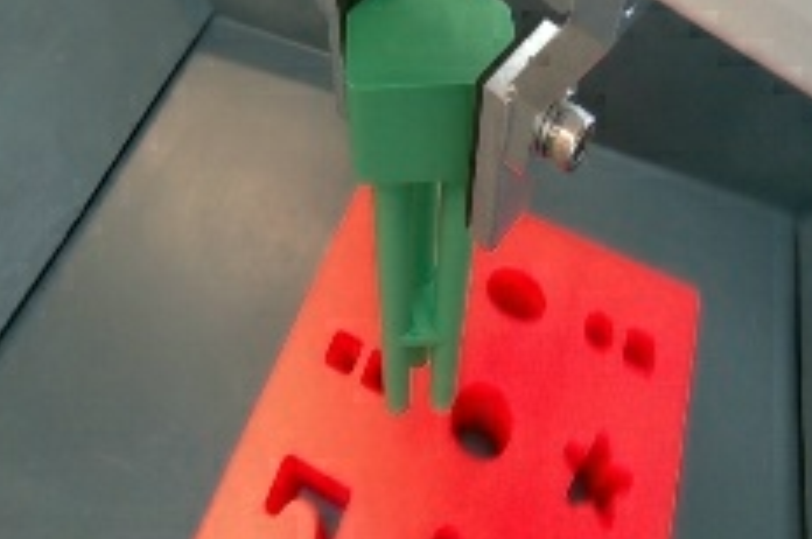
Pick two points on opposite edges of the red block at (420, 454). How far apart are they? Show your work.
Physical size ≈ 23.8 cm
Endpoints: (246, 429), (672, 491)
Size in pixels = √((672 - 246)² + (491 - 429)²) = 430 px
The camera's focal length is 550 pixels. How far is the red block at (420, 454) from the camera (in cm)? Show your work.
Depth = focal length · physical size / size in pixels = 550 · 23.8 / 430 = 30.4 cm
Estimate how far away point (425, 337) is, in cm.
20.7
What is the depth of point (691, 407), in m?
0.368
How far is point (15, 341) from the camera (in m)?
0.391
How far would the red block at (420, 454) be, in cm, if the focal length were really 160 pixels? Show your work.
Depth = focal length · physical size / size in pixels = 160 · 23.8 / 430 = 8.9 cm
